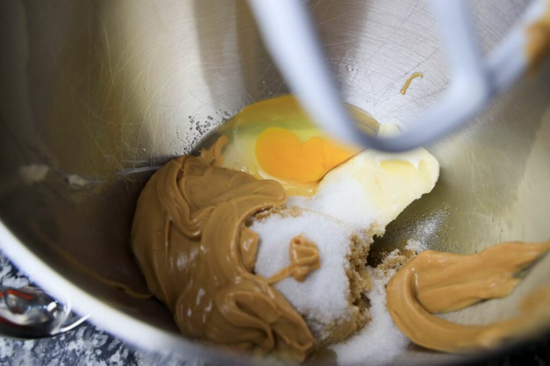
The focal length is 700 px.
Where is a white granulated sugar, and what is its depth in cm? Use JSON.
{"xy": [318, 282], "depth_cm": 29.1}
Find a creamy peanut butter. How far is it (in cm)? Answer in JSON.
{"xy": [217, 256], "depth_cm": 29.3}
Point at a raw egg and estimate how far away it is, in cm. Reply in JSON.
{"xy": [284, 144], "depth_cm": 35.9}
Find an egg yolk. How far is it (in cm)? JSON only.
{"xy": [297, 155], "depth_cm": 35.5}
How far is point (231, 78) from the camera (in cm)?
36.1
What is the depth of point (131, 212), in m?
0.32
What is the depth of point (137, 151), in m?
0.33
